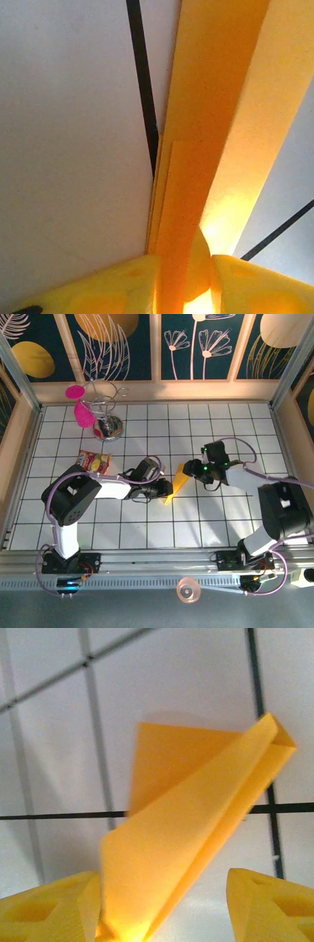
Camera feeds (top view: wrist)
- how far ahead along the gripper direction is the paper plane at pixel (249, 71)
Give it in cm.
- 2 centimetres forward.
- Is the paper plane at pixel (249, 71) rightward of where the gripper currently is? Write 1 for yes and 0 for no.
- 1
